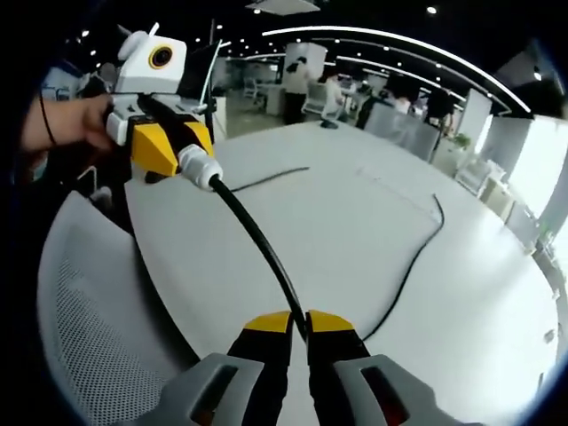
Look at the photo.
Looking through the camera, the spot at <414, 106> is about 6.9 feet away.
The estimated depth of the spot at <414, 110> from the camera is 7.0 feet.
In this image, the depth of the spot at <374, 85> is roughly 10.8 feet.
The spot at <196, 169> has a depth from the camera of 0.3 feet.
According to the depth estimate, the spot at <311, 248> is 1.0 feet from the camera.
